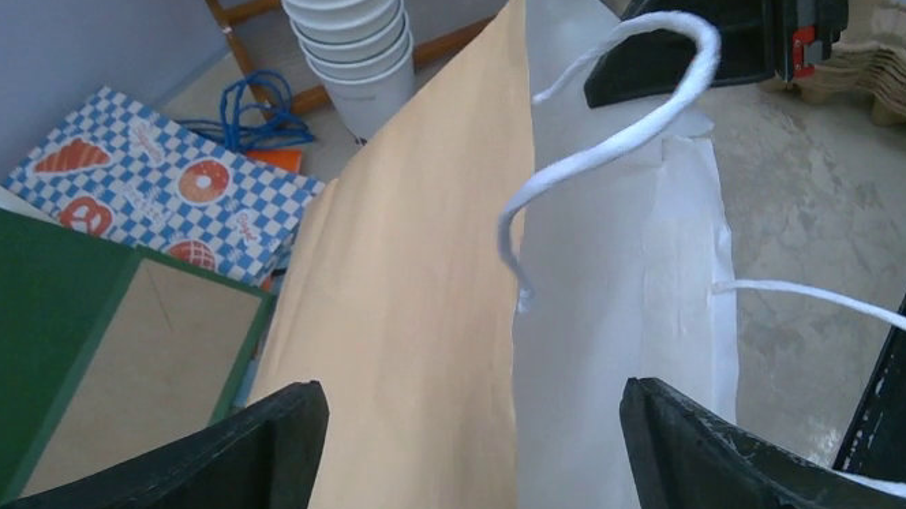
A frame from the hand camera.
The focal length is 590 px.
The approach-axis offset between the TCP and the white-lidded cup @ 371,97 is 14.2 inches.
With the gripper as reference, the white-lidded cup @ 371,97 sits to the left.
